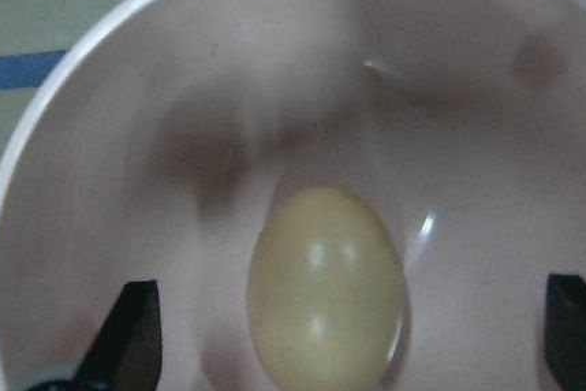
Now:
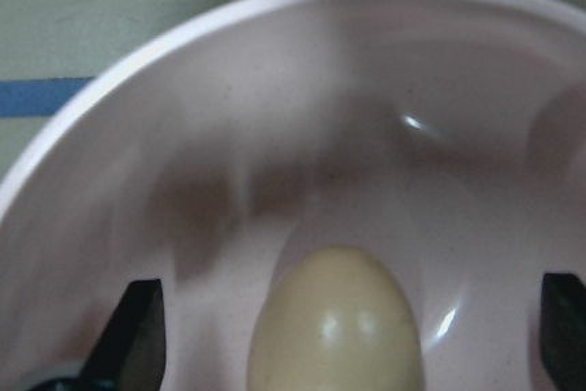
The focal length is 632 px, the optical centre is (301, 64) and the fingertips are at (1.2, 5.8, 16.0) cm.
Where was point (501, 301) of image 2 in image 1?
[474, 229]
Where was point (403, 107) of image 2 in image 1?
[376, 54]
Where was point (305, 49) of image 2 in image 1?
[282, 5]
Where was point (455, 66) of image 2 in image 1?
[419, 13]
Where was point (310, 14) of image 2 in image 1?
out of view
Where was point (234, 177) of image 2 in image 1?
[225, 130]
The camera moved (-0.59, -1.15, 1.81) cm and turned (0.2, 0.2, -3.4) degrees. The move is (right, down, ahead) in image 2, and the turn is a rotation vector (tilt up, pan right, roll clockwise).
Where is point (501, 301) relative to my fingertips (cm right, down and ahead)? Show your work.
In image 1: (474, 229)
Lens distortion: small
With the camera's turn undone = (474, 229) rotated by (-0.2, -0.2, 3.4) degrees = (462, 241)
Disparity in y = 241 - 301 = -60 px
Pixels from centre = 241 - 64 = 177 px
Depth = (focal length * move down - pixels from centre * move ahead) / disparity = (632 * (-1.15) - 177 * 1.81) / (-60) = (-726.8 - 320.37) / (-60) = -1047.17 / (-60) = 17.5 cm
Right of the camera = (x - centre x) * depth / focal length = (501 - 301) * 17.5 / 632 = 5.5 cm
Down from the camera = (y - centre y) * depth / focal length = (301 - 64) * 17.5 / 632 = 6.6 cm
Offset = (right, down, depth) - fingertips = (5.5, 6.6, 17.5) - (1.2, 5.8, 16.0) = (4.3, 0.8, 1.5) cm
Between the fingers? maybe
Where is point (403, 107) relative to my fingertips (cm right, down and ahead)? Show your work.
In image 1: (376, 54)
Lens distortion: small
With the camera's turn undone = (376, 54) rotated by (-0.2, -0.2, 3.4) degrees = (374, 61)
Disparity in y = 61 - 107 = -46 px
Pixels from centre = 61 - 64 = -3 px
Depth = (focal length * move down - pixels from centre * move ahead) / disparity = (632 * (-1.15) - (-3) * 1.81) / (-46) = (-726.8 - (-5.43)) / (-46) = -721.37 / (-46) = 15.7 cm
Right of the camera = (x - centre x) * depth / focal length = (403 - 301) * 15.7 / 632 = 2.5 cm
Down from the camera = (y - centre y) * depth / focal length = (107 - 64) * 15.7 / 632 = 1.1 cm
Offset = (right, down, depth) - fingertips = (2.5, 1.1, 15.7) - (1.2, 5.8, 16.0) = (1.3, -4.7, -0.3) cm
Between the fingers? no
